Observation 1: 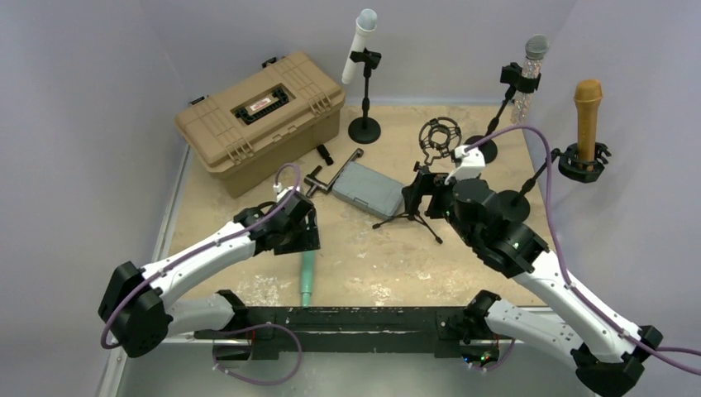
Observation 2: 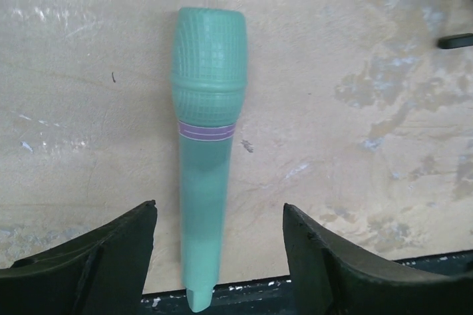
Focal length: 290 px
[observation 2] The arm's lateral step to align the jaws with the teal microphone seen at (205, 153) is 10 mm to the left.
